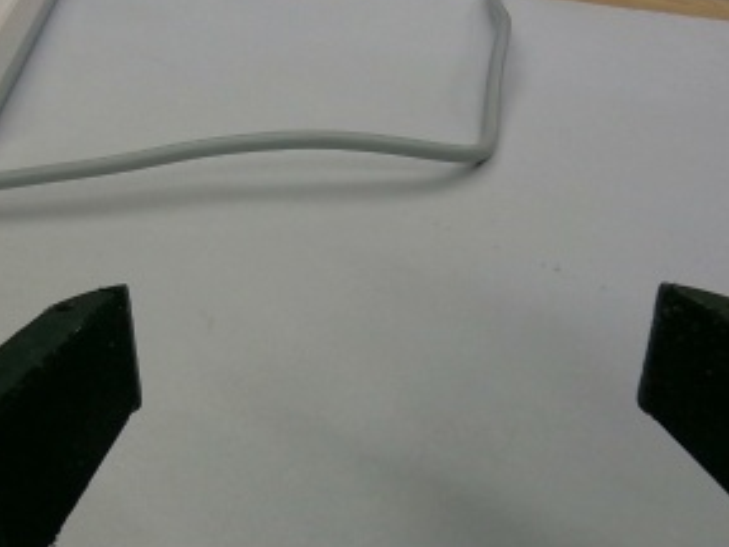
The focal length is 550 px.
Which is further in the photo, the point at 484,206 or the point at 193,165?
the point at 193,165

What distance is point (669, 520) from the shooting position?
5.21 inches

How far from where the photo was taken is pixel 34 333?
0.073 meters

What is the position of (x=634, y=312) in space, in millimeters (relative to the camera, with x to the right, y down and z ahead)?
(84, 12, 175)

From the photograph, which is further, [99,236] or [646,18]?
[646,18]

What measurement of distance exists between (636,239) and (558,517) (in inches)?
4.24

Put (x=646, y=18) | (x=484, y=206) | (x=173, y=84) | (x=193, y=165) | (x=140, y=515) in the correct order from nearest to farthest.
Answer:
(x=140, y=515) → (x=484, y=206) → (x=193, y=165) → (x=173, y=84) → (x=646, y=18)

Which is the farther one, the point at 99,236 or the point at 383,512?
the point at 99,236

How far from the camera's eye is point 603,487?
13.8 centimetres

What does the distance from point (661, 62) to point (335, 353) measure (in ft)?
0.786

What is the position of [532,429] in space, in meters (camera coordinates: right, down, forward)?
(0.045, 0.041, 0.149)

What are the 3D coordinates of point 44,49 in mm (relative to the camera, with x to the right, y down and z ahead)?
(-194, -136, 321)

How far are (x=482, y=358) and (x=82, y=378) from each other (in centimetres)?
11.7

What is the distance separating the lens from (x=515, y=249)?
196mm

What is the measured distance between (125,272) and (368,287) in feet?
0.284

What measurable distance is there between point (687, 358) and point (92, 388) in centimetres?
8.8

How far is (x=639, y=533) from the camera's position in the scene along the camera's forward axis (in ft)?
0.429

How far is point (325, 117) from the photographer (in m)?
0.258

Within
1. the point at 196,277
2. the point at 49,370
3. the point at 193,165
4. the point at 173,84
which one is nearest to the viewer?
the point at 49,370

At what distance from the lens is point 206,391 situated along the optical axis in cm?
15.8

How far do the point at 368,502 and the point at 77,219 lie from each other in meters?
0.158

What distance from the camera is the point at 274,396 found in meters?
0.157

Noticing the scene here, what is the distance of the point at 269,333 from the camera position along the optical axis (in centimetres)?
17.3
